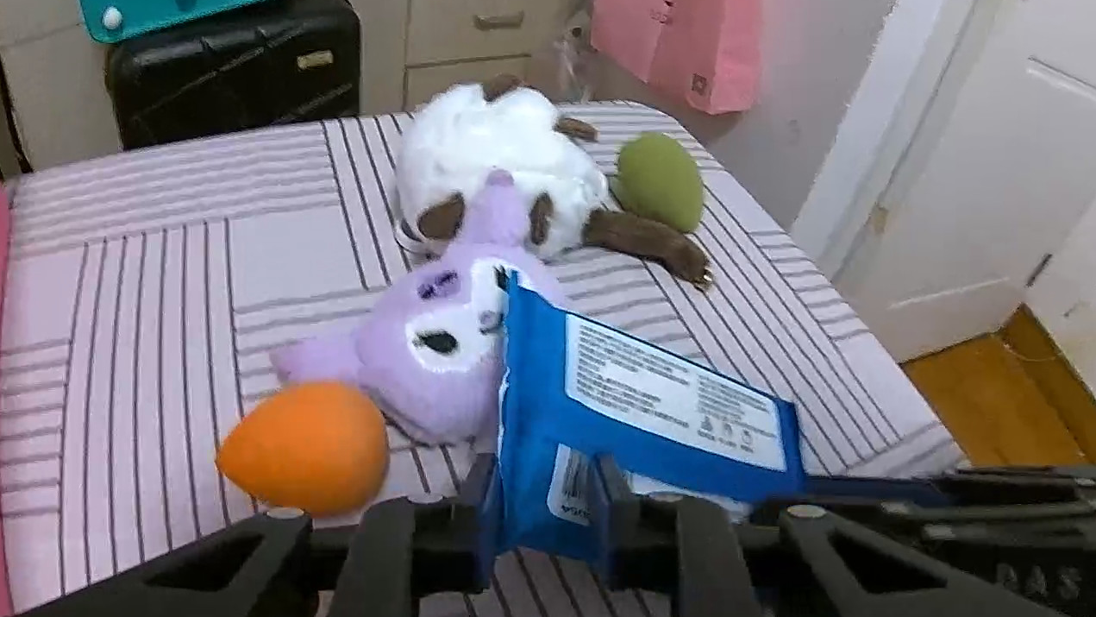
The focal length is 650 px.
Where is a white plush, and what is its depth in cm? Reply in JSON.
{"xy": [461, 135], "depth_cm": 24.0}
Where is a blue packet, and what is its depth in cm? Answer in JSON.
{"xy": [585, 388], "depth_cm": 18.3}
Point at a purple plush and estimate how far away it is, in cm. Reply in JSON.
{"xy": [428, 349], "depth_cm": 19.9}
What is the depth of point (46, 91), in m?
0.752
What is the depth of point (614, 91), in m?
1.095
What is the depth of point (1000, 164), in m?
0.829
